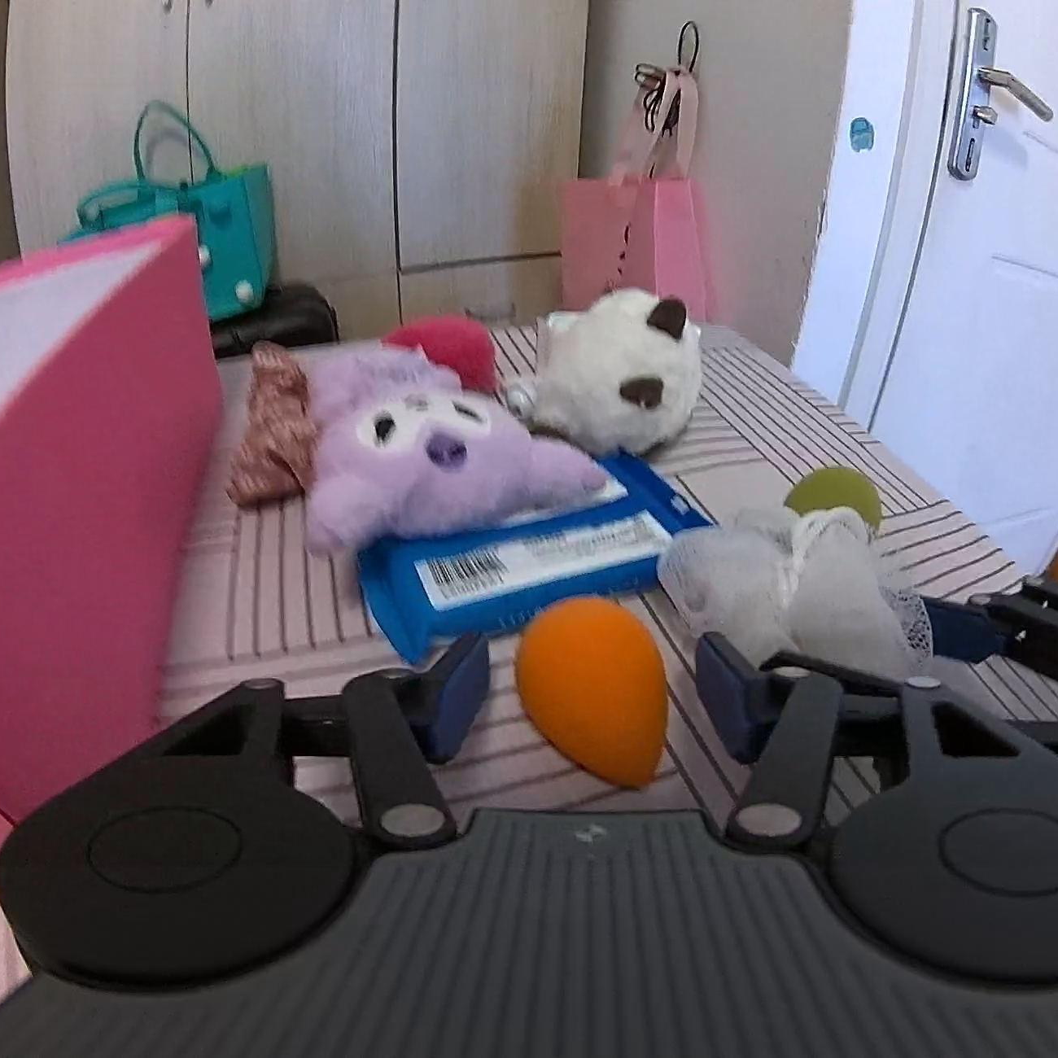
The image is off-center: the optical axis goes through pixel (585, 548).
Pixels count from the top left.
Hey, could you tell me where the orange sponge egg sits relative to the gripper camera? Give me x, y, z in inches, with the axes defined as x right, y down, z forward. 0.0, 1.6, 5.6
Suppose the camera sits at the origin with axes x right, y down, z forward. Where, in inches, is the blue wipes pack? -1.9, 1.0, 7.1
